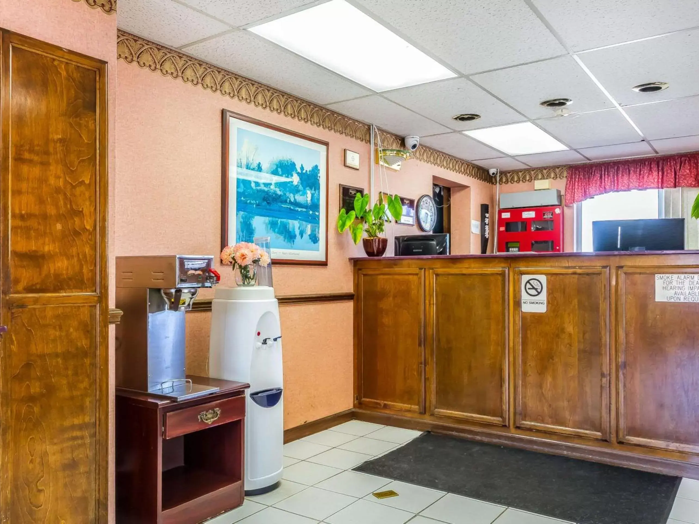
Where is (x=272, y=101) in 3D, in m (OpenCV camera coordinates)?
(-0.58, -1.20, 4.05)

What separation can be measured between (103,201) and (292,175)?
1.88 meters

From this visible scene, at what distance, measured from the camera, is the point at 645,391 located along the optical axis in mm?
3551

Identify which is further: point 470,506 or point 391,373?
point 391,373

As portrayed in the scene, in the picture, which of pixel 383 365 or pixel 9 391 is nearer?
pixel 9 391

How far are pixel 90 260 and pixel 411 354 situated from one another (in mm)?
2847

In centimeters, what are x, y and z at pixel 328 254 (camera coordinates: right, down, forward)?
(-18, -6, 457)

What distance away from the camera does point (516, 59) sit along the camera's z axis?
3.53 metres

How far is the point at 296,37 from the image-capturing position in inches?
128

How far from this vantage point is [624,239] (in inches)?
160

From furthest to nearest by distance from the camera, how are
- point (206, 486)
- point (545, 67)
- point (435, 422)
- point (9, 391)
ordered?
point (435, 422)
point (545, 67)
point (206, 486)
point (9, 391)

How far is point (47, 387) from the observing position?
2235mm

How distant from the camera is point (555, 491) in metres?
3.15

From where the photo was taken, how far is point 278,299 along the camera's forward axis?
13.2 ft

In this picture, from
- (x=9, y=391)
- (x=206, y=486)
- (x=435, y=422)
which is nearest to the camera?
(x=9, y=391)

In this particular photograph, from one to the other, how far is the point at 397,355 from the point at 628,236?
81.3 inches

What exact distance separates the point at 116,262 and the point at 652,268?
331 centimetres

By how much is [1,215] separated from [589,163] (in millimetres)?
6474

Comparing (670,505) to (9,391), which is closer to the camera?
(9,391)

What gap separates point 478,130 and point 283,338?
289 centimetres

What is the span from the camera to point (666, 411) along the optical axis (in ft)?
11.4

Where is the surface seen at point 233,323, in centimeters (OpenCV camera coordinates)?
(-67, 35, 311)

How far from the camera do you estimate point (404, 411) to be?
457cm
